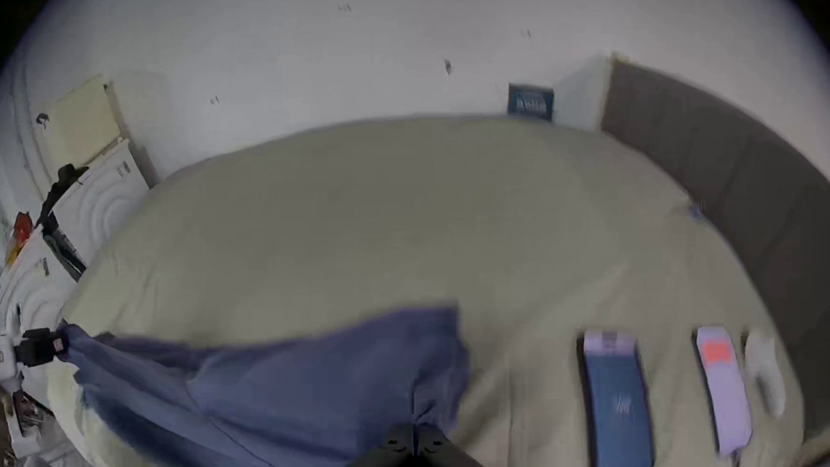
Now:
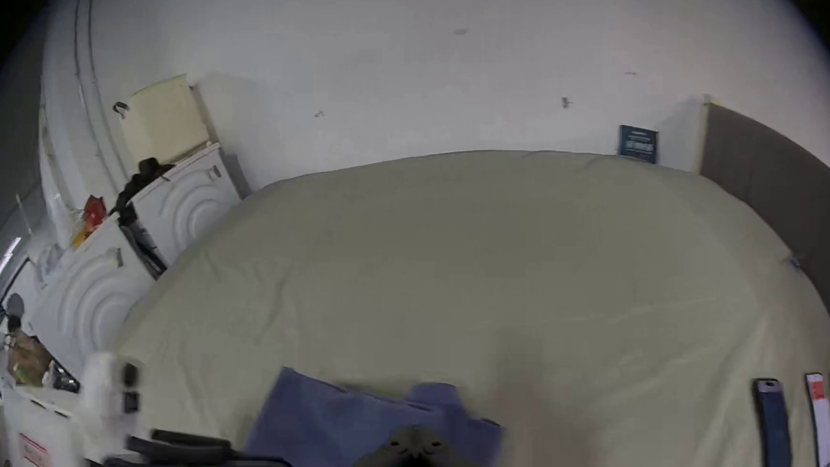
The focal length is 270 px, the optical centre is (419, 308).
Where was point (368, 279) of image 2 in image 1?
[208, 257]
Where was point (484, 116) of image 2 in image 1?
[365, 87]
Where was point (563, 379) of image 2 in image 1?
[312, 329]
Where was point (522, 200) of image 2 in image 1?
[361, 166]
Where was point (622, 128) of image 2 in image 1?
[511, 87]
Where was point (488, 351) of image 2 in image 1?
[262, 308]
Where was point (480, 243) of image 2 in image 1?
[298, 213]
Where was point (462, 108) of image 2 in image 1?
[344, 80]
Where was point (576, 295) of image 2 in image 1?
[357, 251]
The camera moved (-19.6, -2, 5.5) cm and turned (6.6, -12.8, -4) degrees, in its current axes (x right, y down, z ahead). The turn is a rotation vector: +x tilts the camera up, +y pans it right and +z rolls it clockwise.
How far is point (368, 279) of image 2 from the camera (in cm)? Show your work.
In image 1: (208, 257)
Lens distortion: too large to triangulate
Depth by eye ≈ 40.2 cm
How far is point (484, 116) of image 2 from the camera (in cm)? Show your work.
In image 1: (365, 87)
Lens distortion: too large to triangulate
Depth by eye ≈ 80.9 cm
